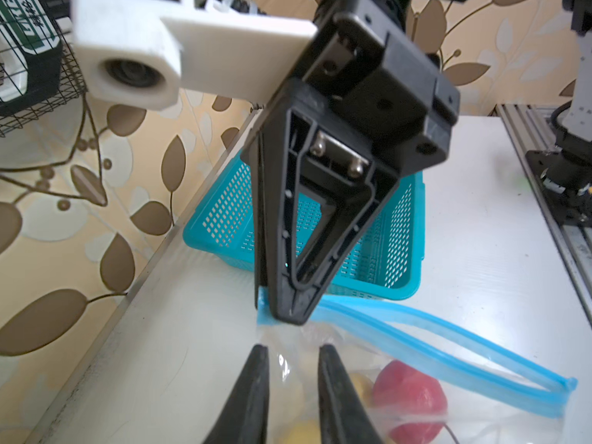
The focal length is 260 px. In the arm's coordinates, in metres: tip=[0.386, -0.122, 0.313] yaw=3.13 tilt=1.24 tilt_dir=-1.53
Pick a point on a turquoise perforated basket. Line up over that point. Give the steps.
Turquoise perforated basket: at (381, 268)
Where the gripper would land: (333, 443)
Offset right in the image ≈ 0.106 m
Offset up in the image ≈ 0.212 m
Image right, in the arm's axes = (cos(yaw), sin(yaw)) = (cos(3.13), sin(3.13)) = (-1.000, 0.012)
Image up, in the arm's axes = (-sin(yaw), cos(yaw)) = (-0.012, -1.000)
Move = offset right × image right + offset up × image up = 0.106 × (-1.000, 0.012) + 0.212 × (-0.012, -1.000) = (-0.109, -0.211) m
New position = tip + move = (0.386, -0.122) + (-0.109, -0.211) = (0.277, -0.333) m
Length of the move = √((-0.109)² + (-0.211)²) = 0.237 m
Lined up before the move (within 0.02 m)? 0.237 ≥ 0.02, so no
